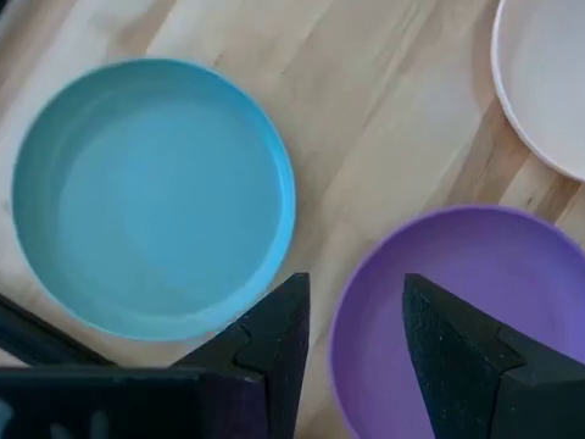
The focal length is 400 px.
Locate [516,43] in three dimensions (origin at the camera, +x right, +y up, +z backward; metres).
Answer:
(0.158, 0.125, -0.265)

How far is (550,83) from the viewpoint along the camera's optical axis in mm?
266

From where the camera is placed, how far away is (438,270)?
0.273 m

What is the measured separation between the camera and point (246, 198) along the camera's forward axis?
0.279m

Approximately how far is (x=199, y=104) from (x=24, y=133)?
11.3cm

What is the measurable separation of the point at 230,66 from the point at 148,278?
15.9 cm

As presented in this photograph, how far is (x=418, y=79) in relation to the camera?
27.4 cm

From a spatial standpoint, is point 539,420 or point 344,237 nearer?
point 539,420

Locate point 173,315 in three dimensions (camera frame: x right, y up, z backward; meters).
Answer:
(-0.082, -0.067, -0.282)

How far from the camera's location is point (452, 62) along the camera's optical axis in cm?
27.2

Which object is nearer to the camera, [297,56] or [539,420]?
[539,420]

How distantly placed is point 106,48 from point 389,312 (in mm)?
271

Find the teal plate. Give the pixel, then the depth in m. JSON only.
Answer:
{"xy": [154, 194], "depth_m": 0.284}

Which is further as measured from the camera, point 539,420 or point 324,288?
point 324,288

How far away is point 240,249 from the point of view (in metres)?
0.280

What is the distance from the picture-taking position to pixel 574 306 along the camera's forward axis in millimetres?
260

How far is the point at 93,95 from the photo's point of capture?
27.5cm

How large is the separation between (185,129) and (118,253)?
9.8cm
